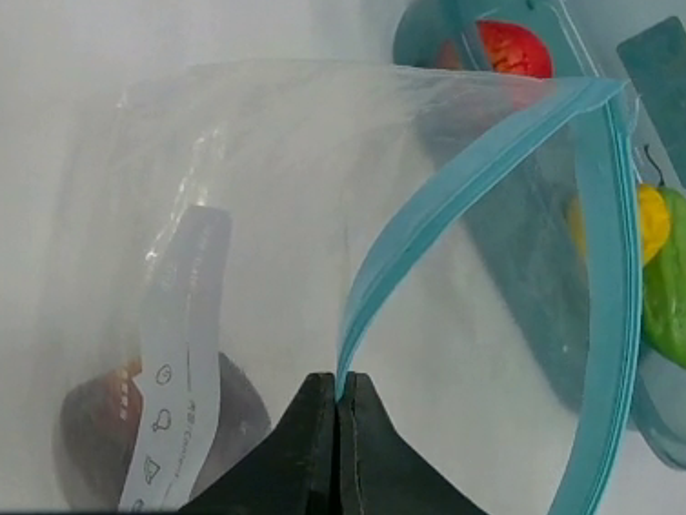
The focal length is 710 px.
Tell me how far it is between the spot at pixel column 75, row 259 and the spot at pixel column 55, row 319. Report lengths in centimetres. Answer in JSON. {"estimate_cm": 2.8}
So how far away from us is the spot at pixel column 77, row 97 in this picture in centimetres? Answer in JSON. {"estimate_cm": 31.9}
What's the depth of the spot at pixel column 35, row 31 in this frame in centimetres? Answer in JSON. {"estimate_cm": 31.4}
How far is the spot at pixel column 55, row 319 from where the picture was taken in centimetres? Answer in JSON. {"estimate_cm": 29.7}
